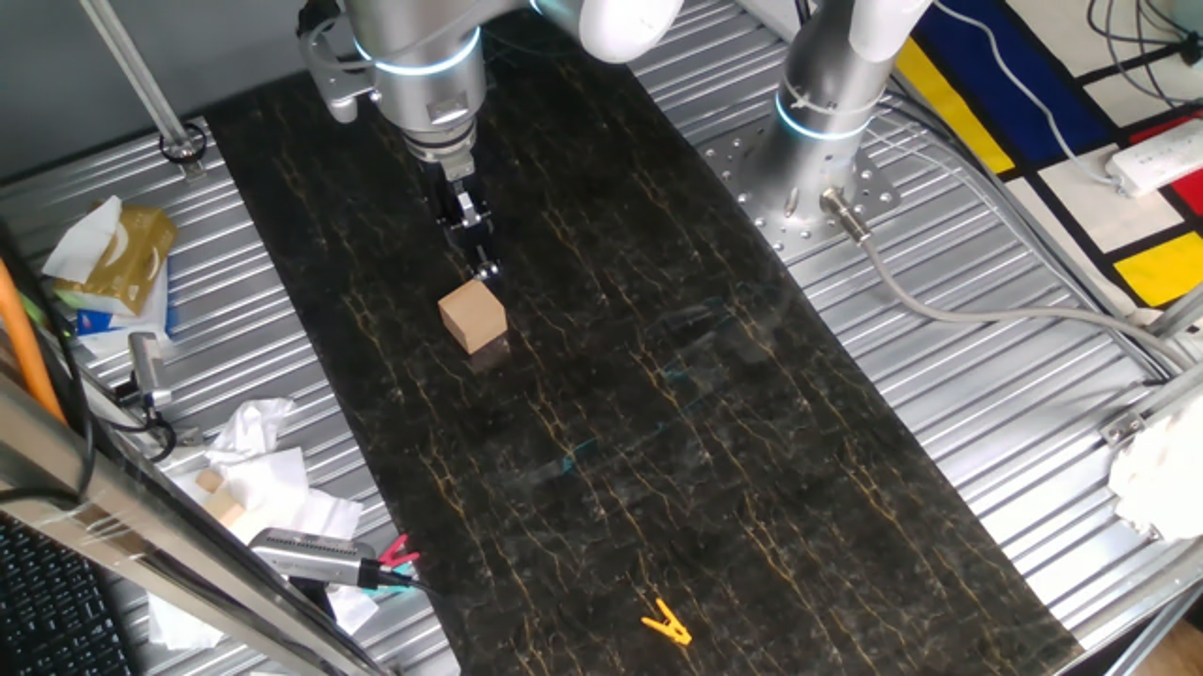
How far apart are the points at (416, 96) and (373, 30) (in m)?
0.07
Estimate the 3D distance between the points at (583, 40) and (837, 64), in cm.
44.9
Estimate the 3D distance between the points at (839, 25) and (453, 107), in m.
0.46
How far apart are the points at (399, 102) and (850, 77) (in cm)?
53.8
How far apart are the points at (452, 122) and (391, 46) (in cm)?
9.8
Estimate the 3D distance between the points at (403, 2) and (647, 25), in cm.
17.8
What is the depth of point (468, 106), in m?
0.74
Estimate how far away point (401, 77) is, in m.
0.70
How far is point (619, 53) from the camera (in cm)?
64.8
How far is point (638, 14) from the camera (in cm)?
62.5
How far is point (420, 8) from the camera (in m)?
0.63
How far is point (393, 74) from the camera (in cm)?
69.7
